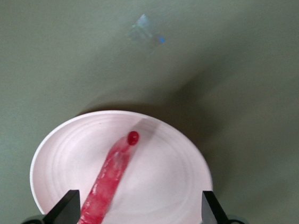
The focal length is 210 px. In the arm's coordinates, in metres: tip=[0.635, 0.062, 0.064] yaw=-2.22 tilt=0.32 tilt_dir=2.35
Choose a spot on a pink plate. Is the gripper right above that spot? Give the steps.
Pink plate: pixel (169, 163)
Spot straight below the gripper: (147, 152)
Error right in the image ~ 0.023 m
Error up in the image ~ -0.014 m
Image right, in the arm's axes = (cos(yaw), sin(yaw)) = (cos(-2.22), sin(-2.22)) = (-0.605, -0.797)
Image up, in the arm's axes = (-sin(yaw), cos(yaw)) = (0.797, -0.605)
Move = error right * image right + error up * image up = 0.023 * (-0.605, -0.797) + (-0.014) * (0.797, -0.605) = (-0.025, -0.010) m
New position = tip + move = (0.635, 0.062) + (-0.025, -0.010) = (0.610, 0.052) m
Length of the move = sqrt((-0.025)**2 + (-0.010)**2) = 0.027 m
Lined up (within 0.02 m)? 0.027 >= 0.02, so no
